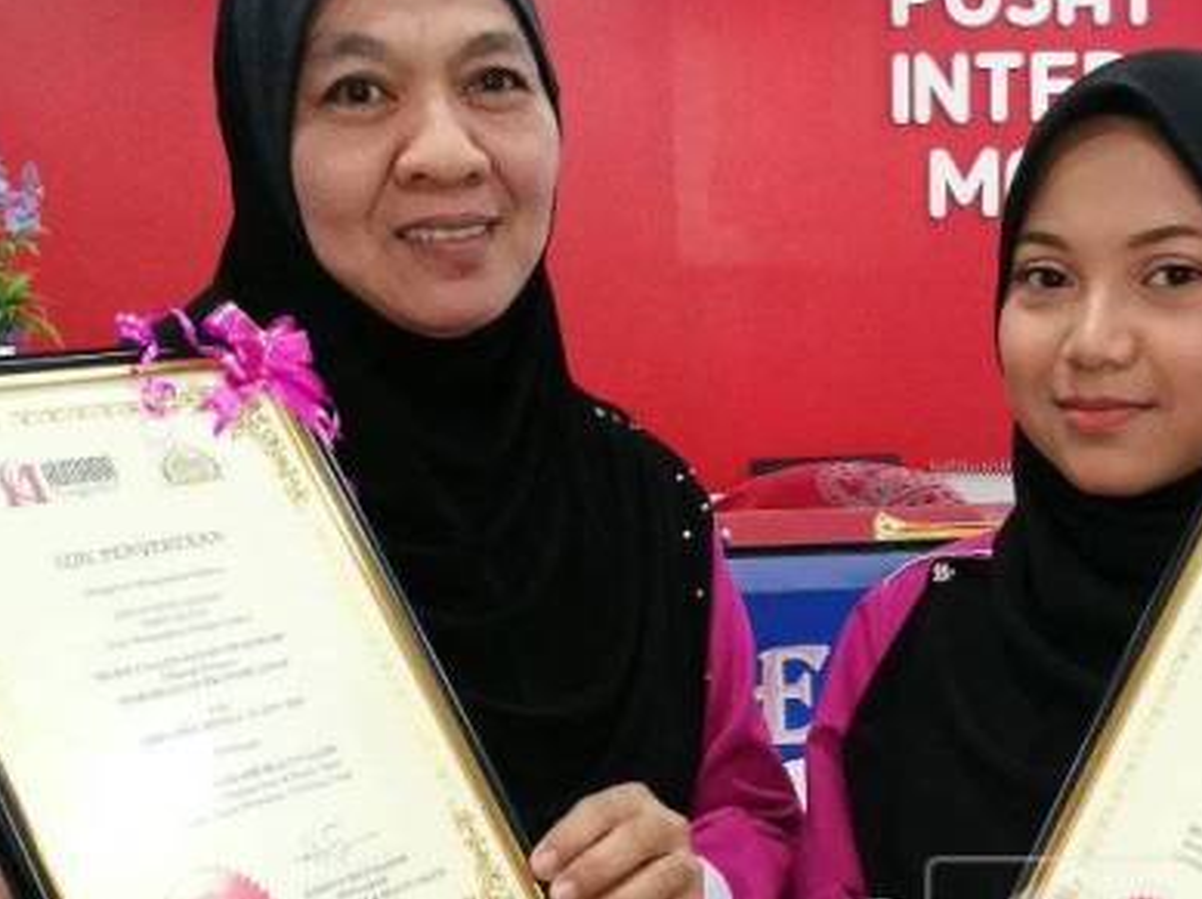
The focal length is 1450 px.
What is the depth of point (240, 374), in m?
0.64
